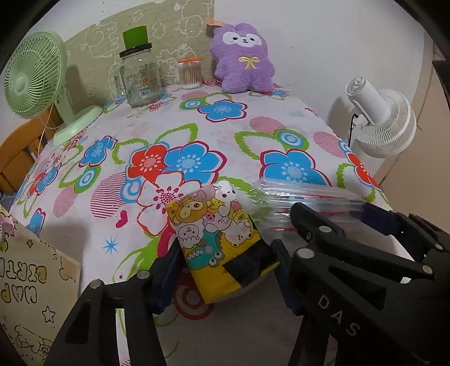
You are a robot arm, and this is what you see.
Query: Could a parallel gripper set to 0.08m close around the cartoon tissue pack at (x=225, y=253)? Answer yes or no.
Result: Yes
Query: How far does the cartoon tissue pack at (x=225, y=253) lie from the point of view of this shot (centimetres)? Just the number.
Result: 9.8
